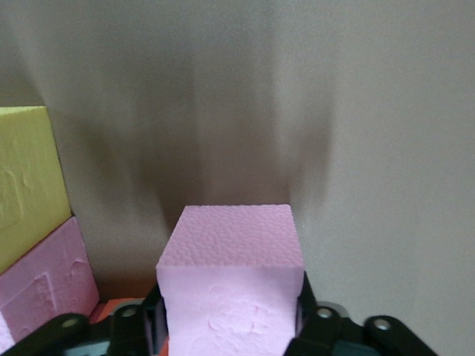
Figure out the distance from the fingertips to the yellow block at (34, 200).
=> 11 cm.
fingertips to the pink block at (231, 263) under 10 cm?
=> Yep.
